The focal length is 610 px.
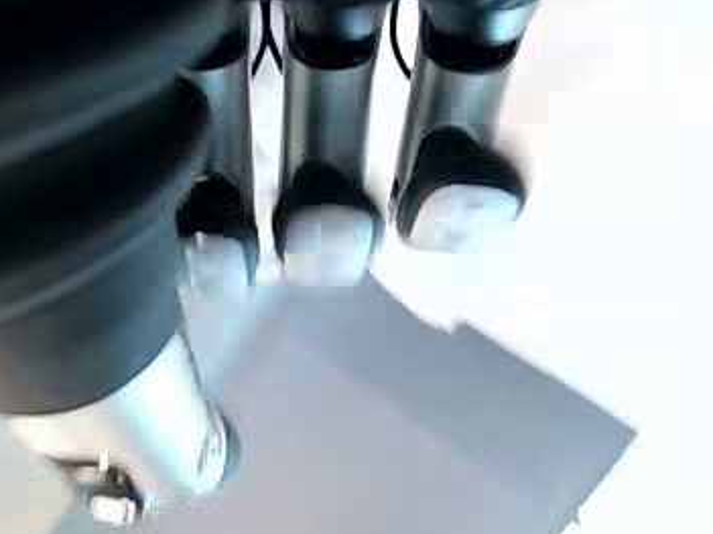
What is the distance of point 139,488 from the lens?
15.0cm

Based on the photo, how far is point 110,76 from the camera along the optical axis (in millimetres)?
55

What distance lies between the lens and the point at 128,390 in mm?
93

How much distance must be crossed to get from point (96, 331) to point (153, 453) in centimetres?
6.5

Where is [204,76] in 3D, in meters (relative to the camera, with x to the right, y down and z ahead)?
(-0.029, -0.036, 0.117)

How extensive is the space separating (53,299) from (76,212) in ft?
0.038

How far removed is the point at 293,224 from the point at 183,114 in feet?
0.207

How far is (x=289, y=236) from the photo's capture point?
134 millimetres

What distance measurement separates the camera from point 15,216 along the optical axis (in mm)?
59

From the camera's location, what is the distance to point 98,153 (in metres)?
0.063

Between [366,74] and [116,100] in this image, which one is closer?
[116,100]

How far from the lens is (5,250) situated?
0.059m

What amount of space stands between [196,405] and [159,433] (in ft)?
0.051

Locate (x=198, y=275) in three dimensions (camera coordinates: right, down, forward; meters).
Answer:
(-0.038, 0.002, 0.145)

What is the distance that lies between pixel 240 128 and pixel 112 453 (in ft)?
0.250

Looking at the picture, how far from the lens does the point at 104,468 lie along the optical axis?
13.9cm

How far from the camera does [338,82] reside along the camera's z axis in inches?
5.09

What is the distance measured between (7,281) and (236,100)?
7.6cm

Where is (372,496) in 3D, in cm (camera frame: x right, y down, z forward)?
(3.4, 46.2, 120.3)
